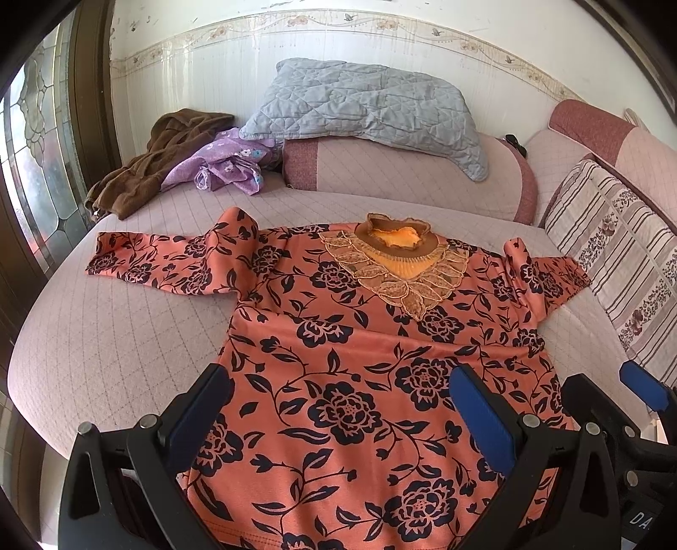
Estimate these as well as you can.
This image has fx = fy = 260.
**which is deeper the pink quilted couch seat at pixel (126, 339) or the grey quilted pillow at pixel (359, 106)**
the grey quilted pillow

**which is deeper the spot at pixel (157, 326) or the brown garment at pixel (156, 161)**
the brown garment at pixel (156, 161)

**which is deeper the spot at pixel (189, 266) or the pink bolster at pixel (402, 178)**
the pink bolster at pixel (402, 178)

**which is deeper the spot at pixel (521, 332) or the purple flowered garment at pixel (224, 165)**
the purple flowered garment at pixel (224, 165)

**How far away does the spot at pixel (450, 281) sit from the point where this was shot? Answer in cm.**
around 42.3 cm

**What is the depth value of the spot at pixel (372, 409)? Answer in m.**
around 0.261 m

